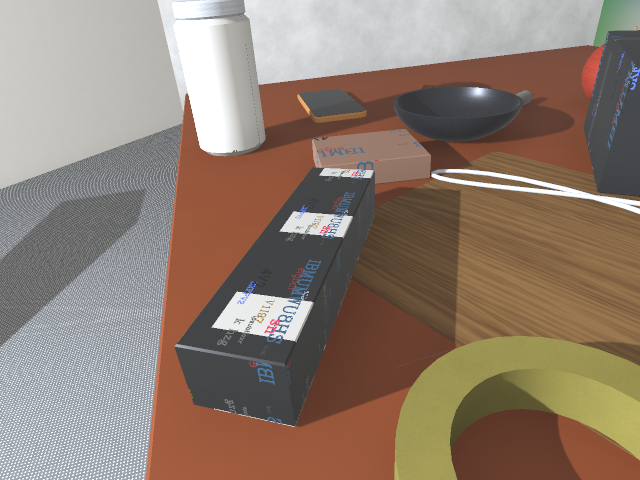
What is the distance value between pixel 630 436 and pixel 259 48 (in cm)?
73.7

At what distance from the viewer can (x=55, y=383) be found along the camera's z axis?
139.1 centimetres

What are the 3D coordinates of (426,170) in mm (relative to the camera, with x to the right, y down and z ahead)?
(92, -60, 374)

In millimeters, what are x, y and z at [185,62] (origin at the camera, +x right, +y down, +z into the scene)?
(-130, -172, 418)

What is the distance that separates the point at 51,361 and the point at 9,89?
2168 millimetres

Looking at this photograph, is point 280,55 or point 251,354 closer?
point 251,354

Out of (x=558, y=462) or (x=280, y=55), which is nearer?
(x=558, y=462)

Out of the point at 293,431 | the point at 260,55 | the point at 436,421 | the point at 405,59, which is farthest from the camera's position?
the point at 405,59

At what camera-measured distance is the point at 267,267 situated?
21.3 cm

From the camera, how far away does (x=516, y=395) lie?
174mm

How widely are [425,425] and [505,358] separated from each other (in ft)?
0.153

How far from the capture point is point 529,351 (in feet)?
0.567

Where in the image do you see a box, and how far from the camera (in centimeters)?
(376,154), 37.6 centimeters

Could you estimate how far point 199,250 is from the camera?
0.302m

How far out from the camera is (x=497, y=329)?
0.714 ft

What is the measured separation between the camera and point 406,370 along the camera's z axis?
0.655 feet

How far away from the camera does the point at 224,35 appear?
1.310 ft

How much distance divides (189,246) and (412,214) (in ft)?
0.542
